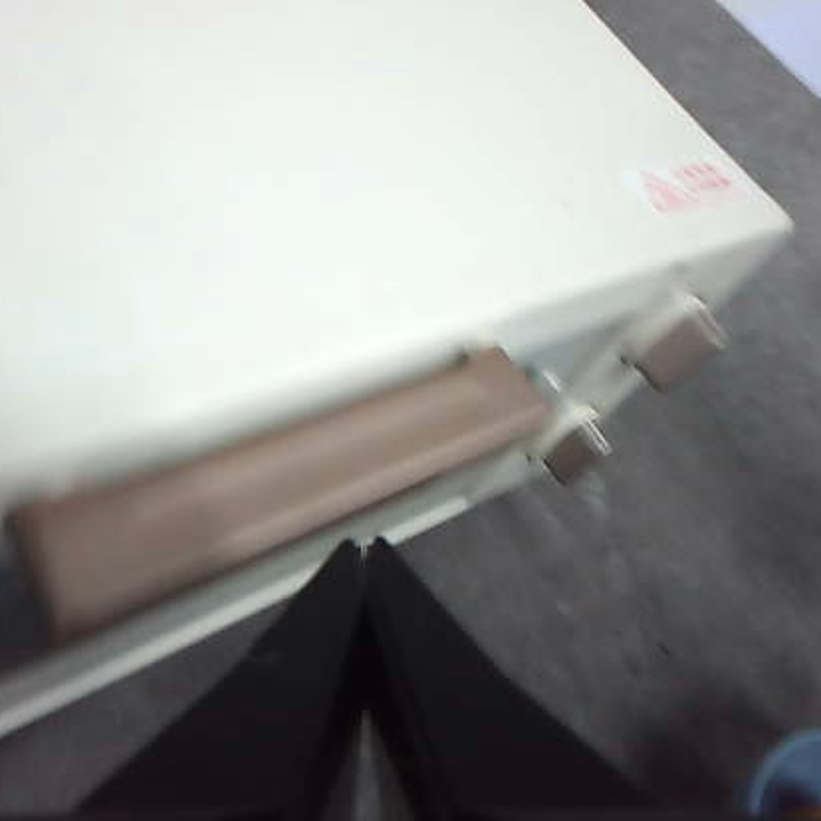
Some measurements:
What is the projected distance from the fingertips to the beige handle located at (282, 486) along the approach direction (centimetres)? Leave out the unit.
6.8

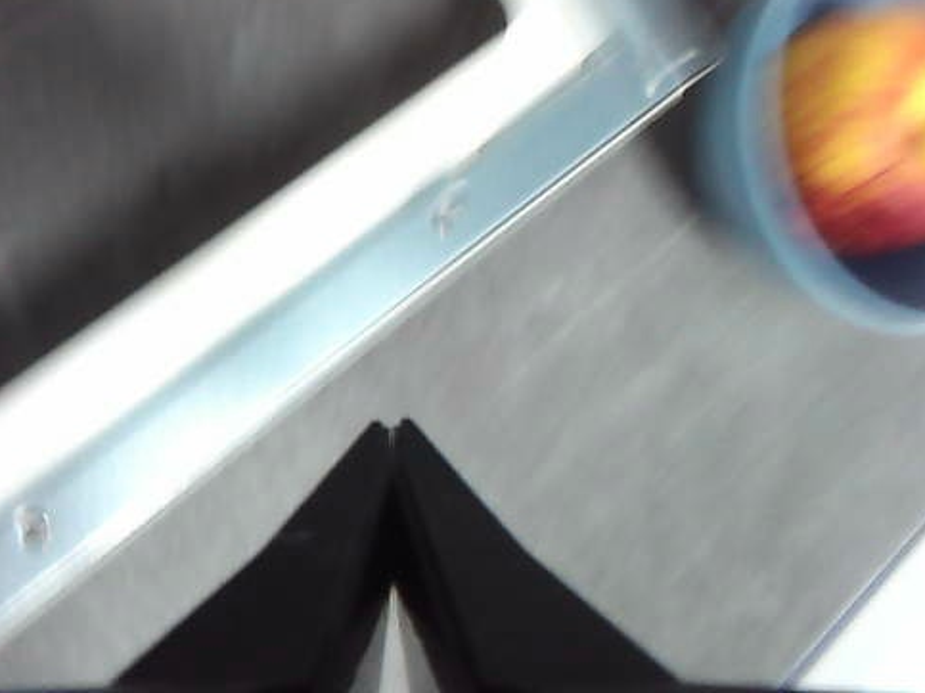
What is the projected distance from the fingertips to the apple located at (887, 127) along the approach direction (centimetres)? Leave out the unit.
13.0

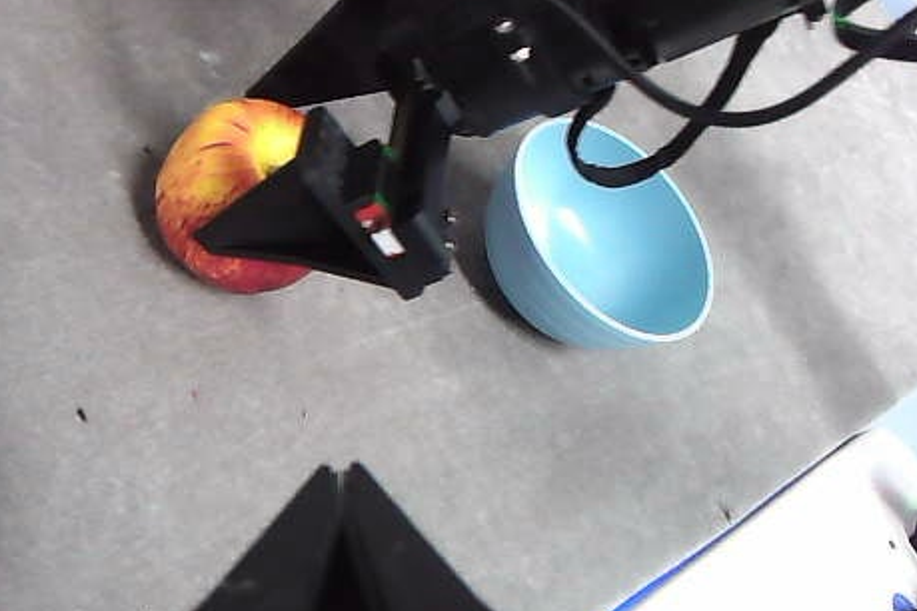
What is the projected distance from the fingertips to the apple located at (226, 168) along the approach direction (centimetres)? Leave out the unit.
21.1

